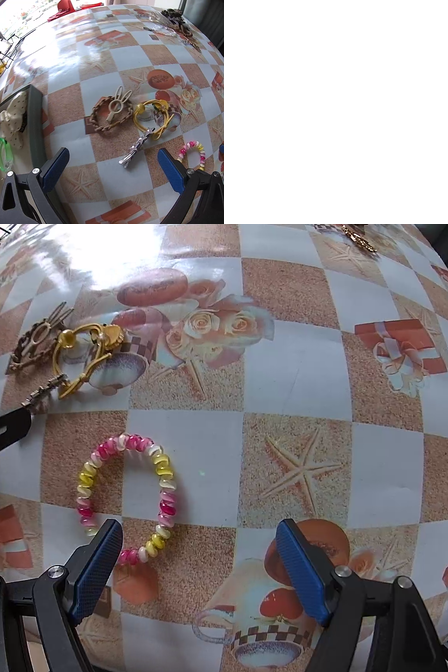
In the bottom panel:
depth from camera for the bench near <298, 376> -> 13.4 cm
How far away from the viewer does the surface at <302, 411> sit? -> 13.2 cm
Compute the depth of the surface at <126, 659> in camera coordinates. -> 10.9 cm
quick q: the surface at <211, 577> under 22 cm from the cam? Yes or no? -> yes
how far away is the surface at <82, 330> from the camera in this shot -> 13.3 cm
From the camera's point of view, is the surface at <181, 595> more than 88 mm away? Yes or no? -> yes
